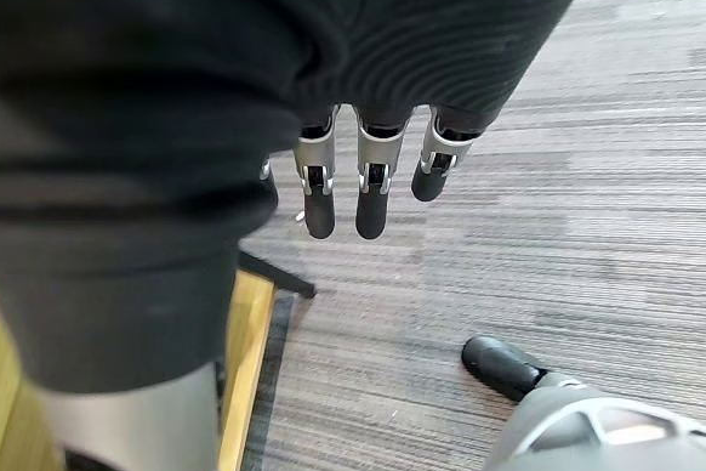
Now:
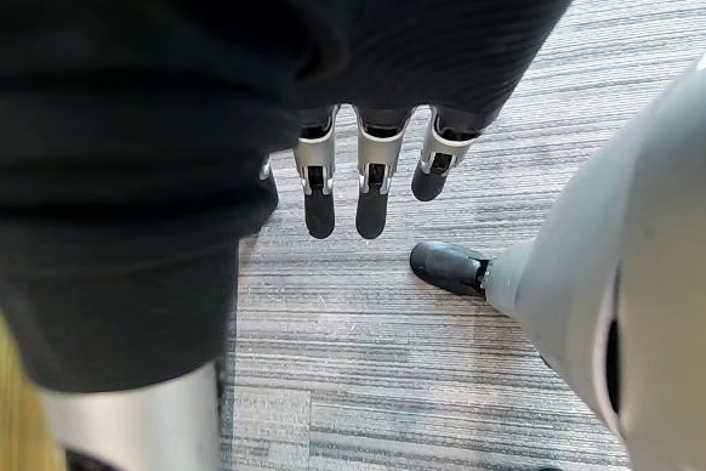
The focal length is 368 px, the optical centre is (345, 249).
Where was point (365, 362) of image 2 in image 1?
[403, 455]
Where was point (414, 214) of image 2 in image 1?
[469, 306]
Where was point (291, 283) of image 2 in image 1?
[337, 356]
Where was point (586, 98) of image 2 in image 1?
[655, 220]
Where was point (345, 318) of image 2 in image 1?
[386, 402]
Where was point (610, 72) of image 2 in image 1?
[681, 198]
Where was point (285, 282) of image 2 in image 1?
[331, 354]
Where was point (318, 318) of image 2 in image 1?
[359, 398]
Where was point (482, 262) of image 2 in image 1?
[540, 371]
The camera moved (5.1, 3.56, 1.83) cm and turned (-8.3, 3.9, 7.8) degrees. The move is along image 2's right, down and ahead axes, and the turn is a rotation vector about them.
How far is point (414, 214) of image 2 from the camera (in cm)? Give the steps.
In image 1: (469, 306)
Lens distortion: small
Without the rotation = (469, 306) rotated by (8.3, -3.9, -7.8) degrees = (444, 237)
Parallax in x = 444 - 414 = 30 px
Pixels from centre = 444 - 345 = 99 px
Depth = (focal length * move right - pixels from centre * move ahead) / parallax = (368 * 5.1 - 99 * 1.83) / 30 = (1876.8 - 181.17) / 30 = 1695.63 / 30 = 56.5 cm
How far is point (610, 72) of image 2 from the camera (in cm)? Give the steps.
In image 1: (681, 198)
Lens distortion: small
Without the rotation = (681, 198) rotated by (8.3, -3.9, -7.8) degrees = (636, 104)
Parallax in y = 104 - 72 = 32 px
Pixels from centre = 104 - 249 = -145 px
Depth = (focal length * move down - pixels from centre * move ahead) / parallax = (368 * 3.56 - (-145) * 1.83) / 32 = (1310.08 - (-265.35)) / 32 = 1575.43 / 32 = 49.2 cm
